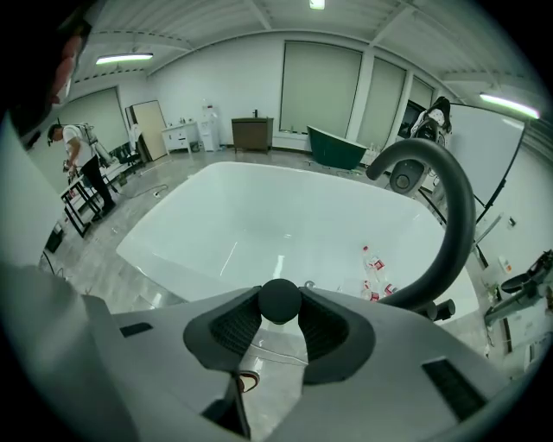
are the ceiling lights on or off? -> on
Can you tell how far the surface at 334,156 is from the camera? Tell me briefly. -> About 10 ft from the camera.
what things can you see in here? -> there's a big white surface with some clear bottles with red labels, a green tub, a brown cabinet, a whiteboard and a couple of people.
So is the surface at 263,143 further from the camera than 7 ft, would you say? -> yes
What is the depth value of the white bathtub at pixel 258,216? Tell me briefly. -> Approximately 3 ft.
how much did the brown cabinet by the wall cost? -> can't tell from the photo
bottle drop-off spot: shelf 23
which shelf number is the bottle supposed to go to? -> shelf 23
